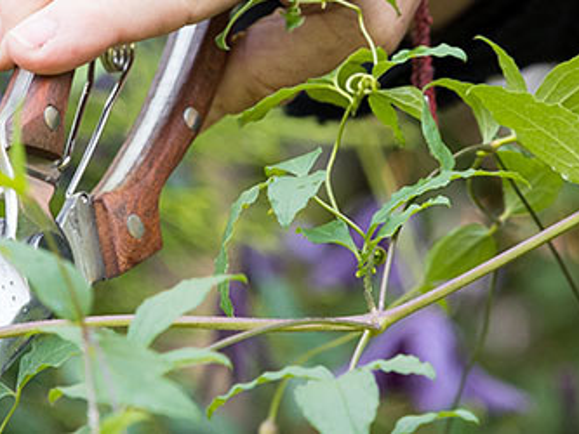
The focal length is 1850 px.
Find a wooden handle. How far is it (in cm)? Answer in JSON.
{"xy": [159, 144], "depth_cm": 70.3}
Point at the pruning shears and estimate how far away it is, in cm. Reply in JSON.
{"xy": [80, 214], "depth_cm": 66.3}
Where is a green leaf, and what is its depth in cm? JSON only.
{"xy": [550, 136], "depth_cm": 55.4}
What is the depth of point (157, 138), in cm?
70.3
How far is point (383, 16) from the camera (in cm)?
74.5
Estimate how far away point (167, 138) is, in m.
0.705
